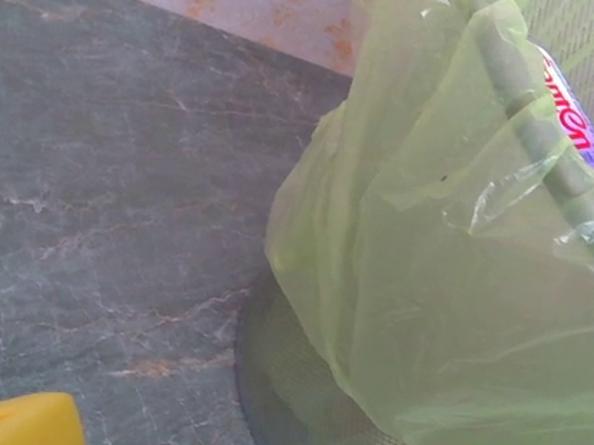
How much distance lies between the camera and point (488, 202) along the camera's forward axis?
0.13 metres

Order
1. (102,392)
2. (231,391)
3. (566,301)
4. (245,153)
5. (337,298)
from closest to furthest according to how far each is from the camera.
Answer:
(566,301) < (337,298) < (102,392) < (231,391) < (245,153)

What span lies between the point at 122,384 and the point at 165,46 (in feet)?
0.91

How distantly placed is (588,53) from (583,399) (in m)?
0.24

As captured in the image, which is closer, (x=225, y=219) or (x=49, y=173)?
(x=49, y=173)

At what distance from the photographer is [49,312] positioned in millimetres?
334

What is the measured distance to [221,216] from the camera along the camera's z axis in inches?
16.25

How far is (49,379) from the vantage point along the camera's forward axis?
317 millimetres

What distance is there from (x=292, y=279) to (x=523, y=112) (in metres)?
0.15

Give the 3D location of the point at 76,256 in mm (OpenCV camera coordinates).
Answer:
(-133, 21, 356)

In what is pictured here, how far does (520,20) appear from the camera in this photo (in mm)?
136

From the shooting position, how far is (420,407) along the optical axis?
0.561 feet

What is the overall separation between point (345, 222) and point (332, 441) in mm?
129

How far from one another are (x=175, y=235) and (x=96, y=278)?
0.194 ft

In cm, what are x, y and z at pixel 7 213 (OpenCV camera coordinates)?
(-17.2, -0.5, 35.3)

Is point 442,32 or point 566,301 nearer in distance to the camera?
point 566,301

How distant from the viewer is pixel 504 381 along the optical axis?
0.14 metres

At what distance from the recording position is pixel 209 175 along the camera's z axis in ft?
1.40

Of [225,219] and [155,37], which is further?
[155,37]

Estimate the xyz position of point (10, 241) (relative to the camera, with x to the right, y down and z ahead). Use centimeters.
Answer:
(-16.7, 1.1, 34.6)

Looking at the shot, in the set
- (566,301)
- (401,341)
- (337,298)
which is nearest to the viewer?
(566,301)

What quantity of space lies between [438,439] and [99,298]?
23.7 cm

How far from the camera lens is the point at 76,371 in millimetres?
325
